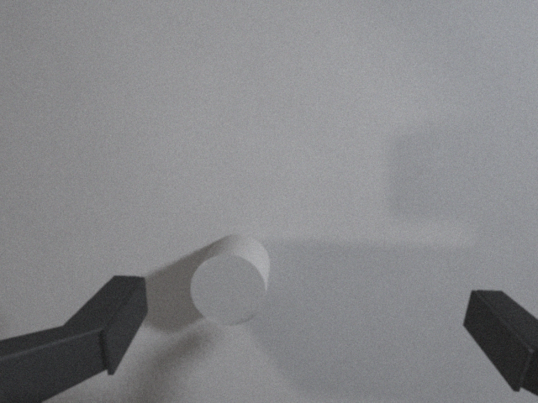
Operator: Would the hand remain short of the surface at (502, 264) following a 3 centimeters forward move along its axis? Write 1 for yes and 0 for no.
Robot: 1
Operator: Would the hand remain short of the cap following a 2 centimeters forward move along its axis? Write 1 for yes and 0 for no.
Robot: 1
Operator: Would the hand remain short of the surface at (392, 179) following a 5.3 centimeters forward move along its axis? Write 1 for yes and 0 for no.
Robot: 1
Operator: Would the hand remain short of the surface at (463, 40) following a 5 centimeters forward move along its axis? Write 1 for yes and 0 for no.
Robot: 1
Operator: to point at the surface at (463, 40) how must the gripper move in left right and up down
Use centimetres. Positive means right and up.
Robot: [+6.9, +6.8]
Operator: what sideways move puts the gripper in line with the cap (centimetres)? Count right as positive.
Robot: -2.5
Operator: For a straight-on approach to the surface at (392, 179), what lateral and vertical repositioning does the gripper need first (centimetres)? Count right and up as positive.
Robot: [+4.4, +1.1]
